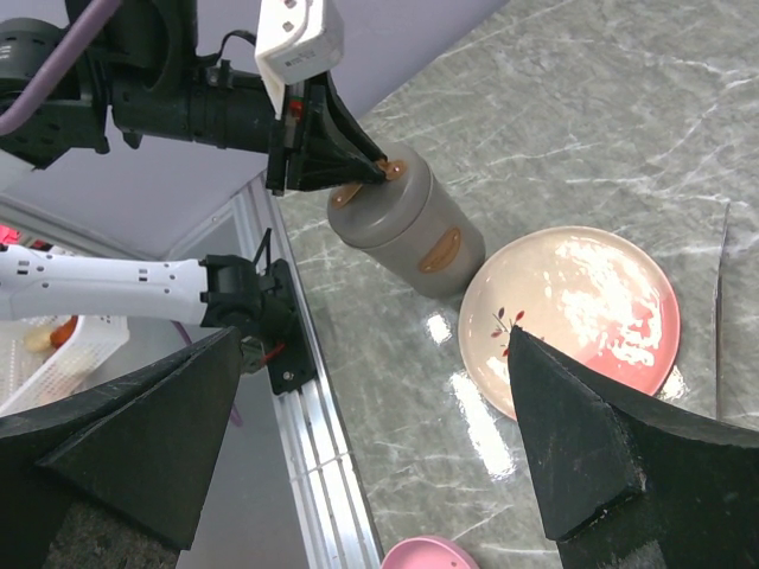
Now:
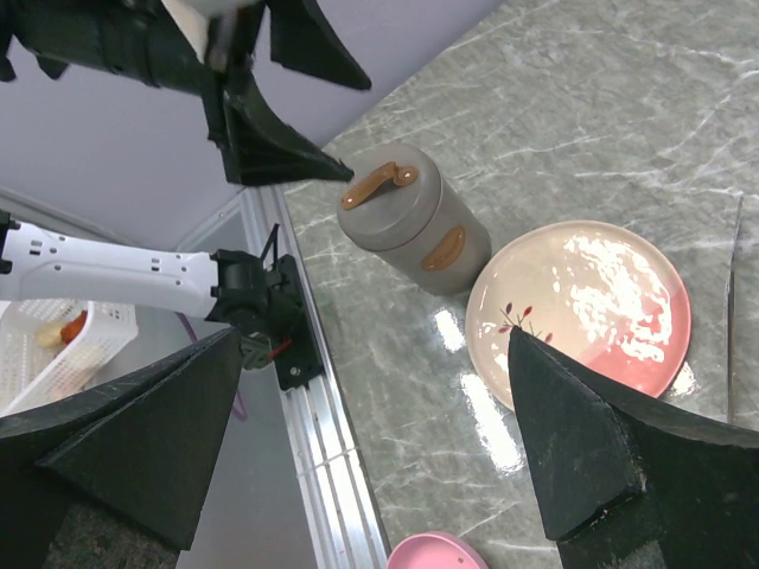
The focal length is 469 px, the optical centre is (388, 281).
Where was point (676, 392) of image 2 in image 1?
[666, 396]
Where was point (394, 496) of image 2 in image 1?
[387, 500]
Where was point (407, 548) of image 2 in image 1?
[400, 552]
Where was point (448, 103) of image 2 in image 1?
[441, 110]
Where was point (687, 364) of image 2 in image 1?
[676, 368]
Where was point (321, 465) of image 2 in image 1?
[314, 469]
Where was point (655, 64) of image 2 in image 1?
[644, 73]
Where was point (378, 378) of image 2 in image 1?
[372, 383]
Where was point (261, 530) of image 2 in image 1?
[253, 535]
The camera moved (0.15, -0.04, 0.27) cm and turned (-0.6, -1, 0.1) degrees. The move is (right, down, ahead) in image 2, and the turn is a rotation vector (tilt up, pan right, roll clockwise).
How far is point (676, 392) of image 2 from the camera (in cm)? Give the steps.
Same point in image 1: (666, 396)
Lens distortion: small
Corrected for the turn = (666, 396) rotated by (0.6, 1, -0.1) degrees = (677, 391)
Parallax in x = 677 − 676 = 1 px, too small to triangulate
Depth by eye ≈ 40.1 cm
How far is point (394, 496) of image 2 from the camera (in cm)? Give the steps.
Same point in image 1: (387, 500)
Lens distortion: small
Corrected for the turn = (387, 500) rotated by (0.6, 1, -0.1) degrees = (396, 494)
Parallax in x = 396 − 394 = 2 px, too small to triangulate
Depth by eye ≈ 50.0 cm
